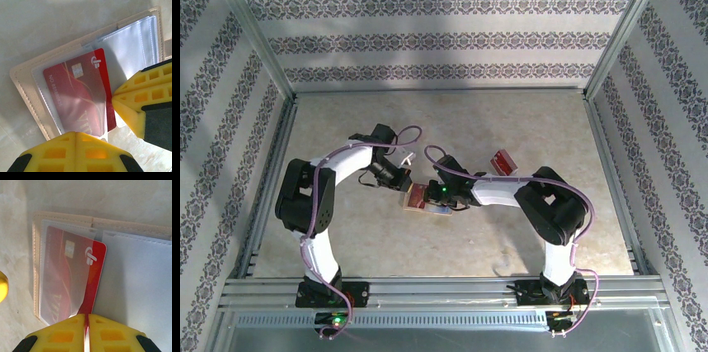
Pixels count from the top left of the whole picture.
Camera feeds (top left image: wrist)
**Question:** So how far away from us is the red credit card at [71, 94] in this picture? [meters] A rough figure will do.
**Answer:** approximately 0.12 meters

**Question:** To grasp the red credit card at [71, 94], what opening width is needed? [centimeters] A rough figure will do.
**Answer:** approximately 5 centimeters

